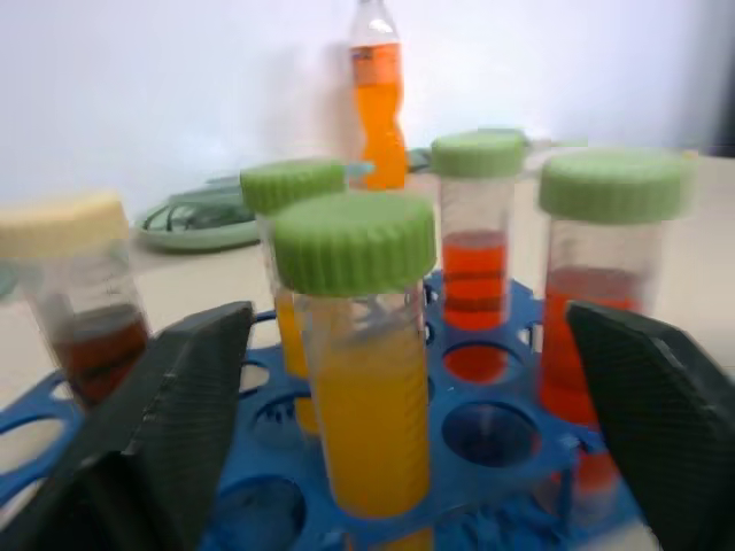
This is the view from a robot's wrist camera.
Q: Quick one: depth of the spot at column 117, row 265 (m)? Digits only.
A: 0.133
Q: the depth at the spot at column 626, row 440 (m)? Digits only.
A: 0.078
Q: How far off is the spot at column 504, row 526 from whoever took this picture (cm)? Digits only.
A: 13.9
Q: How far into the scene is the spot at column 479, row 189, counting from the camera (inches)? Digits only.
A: 6.6
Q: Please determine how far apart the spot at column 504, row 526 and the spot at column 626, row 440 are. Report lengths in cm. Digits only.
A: 7.8
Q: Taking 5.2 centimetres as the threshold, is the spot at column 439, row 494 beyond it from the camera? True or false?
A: true
